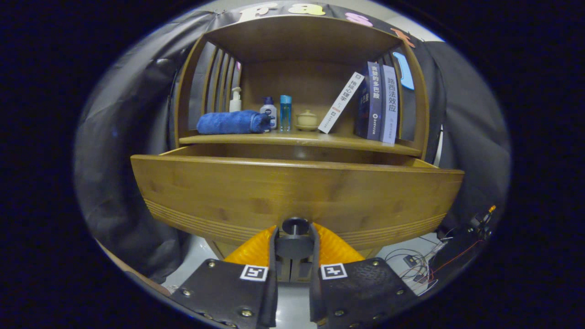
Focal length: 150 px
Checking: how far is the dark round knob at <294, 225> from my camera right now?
14.2 cm or so.
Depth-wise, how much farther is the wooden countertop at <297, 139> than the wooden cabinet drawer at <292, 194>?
Depth difference is 10.5 cm.
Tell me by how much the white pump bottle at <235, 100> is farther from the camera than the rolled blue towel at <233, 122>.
15.2 cm more distance.
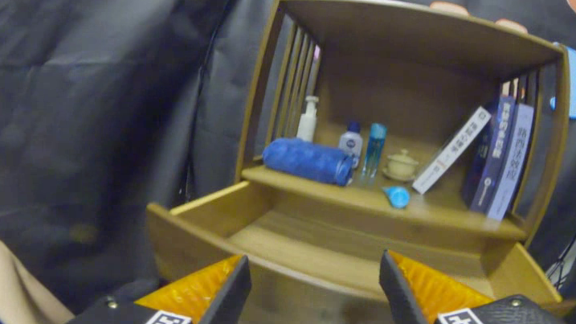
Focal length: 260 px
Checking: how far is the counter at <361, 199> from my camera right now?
41.2 cm or so.
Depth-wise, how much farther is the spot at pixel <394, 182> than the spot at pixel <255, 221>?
Depth difference is 7.6 cm.
